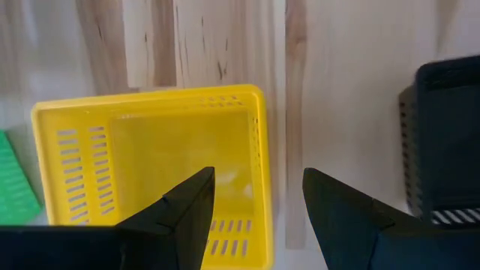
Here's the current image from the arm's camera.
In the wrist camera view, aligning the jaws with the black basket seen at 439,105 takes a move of 13 cm right and 2 cm up.
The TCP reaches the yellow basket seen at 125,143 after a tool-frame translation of 11 cm left, 2 cm down and 10 cm forward.
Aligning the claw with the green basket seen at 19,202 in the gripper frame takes 21 cm left and 7 cm down.
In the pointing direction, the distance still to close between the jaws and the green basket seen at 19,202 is 8 cm.
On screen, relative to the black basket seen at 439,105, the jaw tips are lower.
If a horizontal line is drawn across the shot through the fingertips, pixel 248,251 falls below it.
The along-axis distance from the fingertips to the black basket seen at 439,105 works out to 7 cm.
